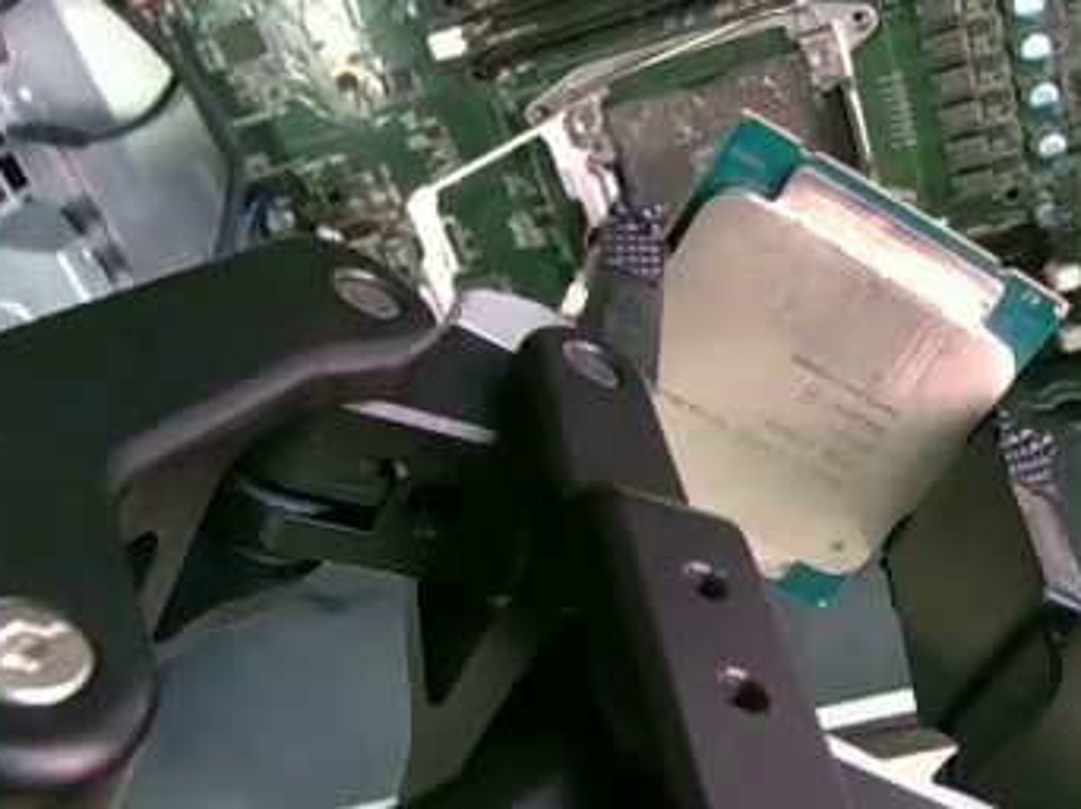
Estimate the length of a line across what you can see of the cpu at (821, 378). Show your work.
Physical span ≈ 3.9 cm
Edge pixels: (661, 277), (949, 460)
Span in the image = √((949 - 661)² + (460 - 277)²) = 341 px
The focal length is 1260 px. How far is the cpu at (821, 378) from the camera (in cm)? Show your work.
Distance = focal length × physical span / span in the image = 1260 × 3.9 / 341 = 14.4 cm
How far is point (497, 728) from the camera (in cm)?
9.3
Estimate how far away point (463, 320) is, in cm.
11.9
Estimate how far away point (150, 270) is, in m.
0.405
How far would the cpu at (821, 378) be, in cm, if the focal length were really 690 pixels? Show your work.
Distance = focal length × physical span / span in the image = 690 × 3.9 / 341 = 7.9 cm
